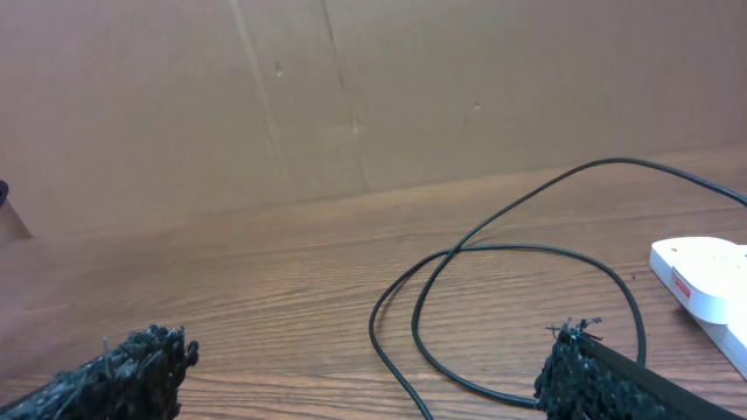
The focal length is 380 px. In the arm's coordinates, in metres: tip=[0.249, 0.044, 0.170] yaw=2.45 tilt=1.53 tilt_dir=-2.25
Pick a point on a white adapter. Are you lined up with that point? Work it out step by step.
White adapter: pixel (698, 264)
Where the gripper would land, going straight down: below the image
Gap right in the image ~ 0.224 m
Gap up in the image ~ 0.171 m
Image right, in the arm's axes = (cos(yaw), sin(yaw)) = (cos(2.45), sin(2.45)) = (-0.770, 0.638)
Image up, in the arm's axes = (-sin(yaw), cos(yaw)) = (-0.638, -0.770)
Move = gap right * image right + gap up * image up = 0.224 * (-0.770, 0.638) + 0.171 * (-0.638, -0.770) = (-0.282, 0.011) m
Goal = tip + move = (0.249, 0.044) + (-0.282, 0.011) = (-0.033, 0.055) m
Length of the move = sqrt((-0.282)**2 + 0.011**2) = 0.282 m
Lined up (within 0.02 m)? 0.282 >= 0.02, so no
